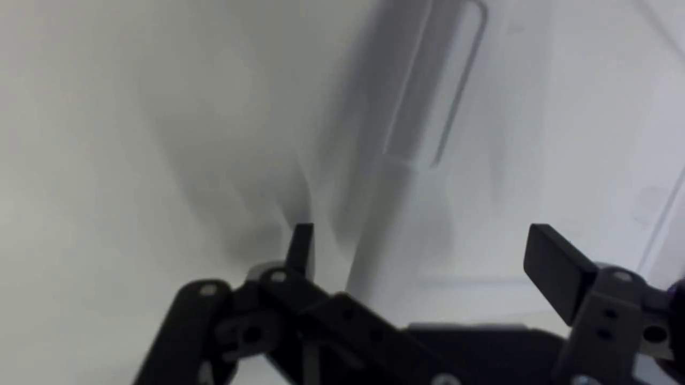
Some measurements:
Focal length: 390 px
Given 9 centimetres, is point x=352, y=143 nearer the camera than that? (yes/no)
No.
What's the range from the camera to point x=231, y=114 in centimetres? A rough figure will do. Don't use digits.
Thirteen centimetres.
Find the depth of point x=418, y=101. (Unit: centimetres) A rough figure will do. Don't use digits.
Fifteen centimetres.
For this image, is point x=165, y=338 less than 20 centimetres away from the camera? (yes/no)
Yes.
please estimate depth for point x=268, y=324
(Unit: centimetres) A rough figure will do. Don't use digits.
Ten centimetres.
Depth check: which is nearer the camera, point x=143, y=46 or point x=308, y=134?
Point x=143, y=46.
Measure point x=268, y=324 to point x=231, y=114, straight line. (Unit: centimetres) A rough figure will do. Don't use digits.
Seven centimetres.
